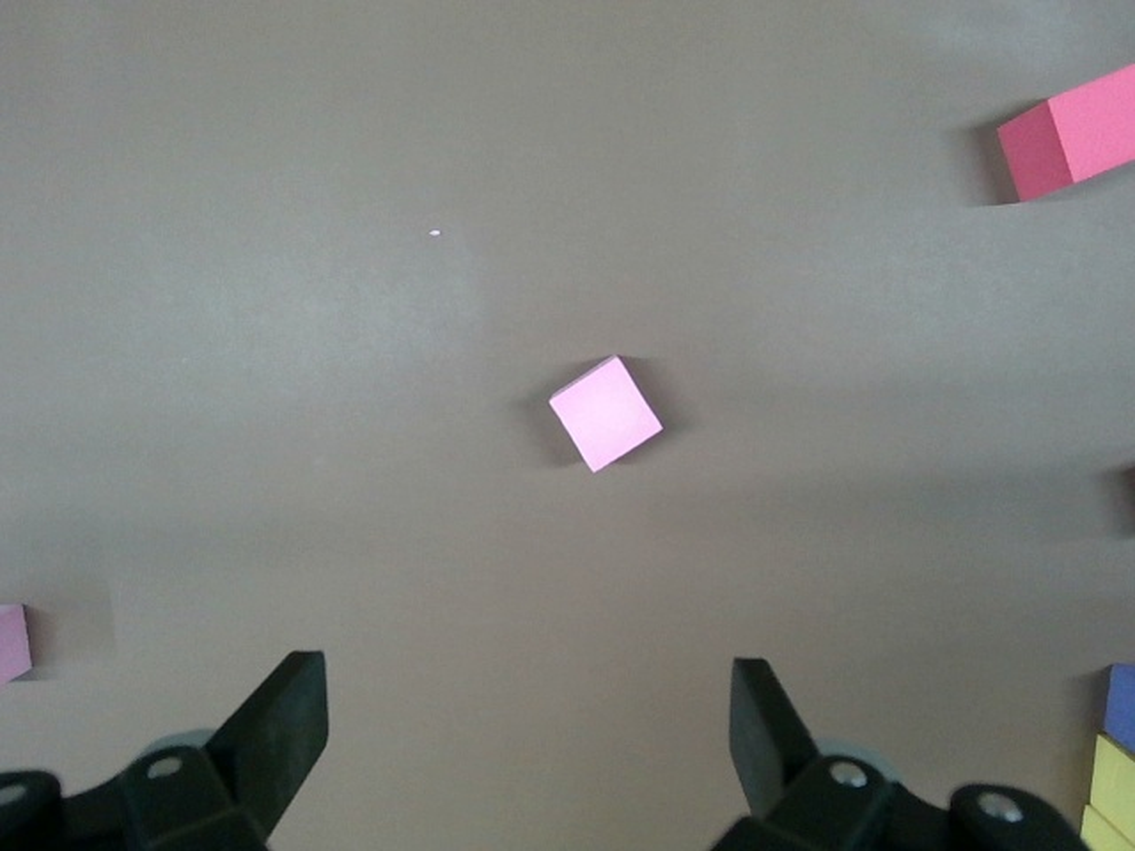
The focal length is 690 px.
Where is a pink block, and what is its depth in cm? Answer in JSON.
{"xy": [603, 413], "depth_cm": 49.6}
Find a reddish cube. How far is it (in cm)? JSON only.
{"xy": [1064, 133], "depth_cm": 46.1}
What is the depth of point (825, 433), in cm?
55.1
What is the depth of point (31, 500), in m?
0.586
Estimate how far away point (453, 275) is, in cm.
54.7
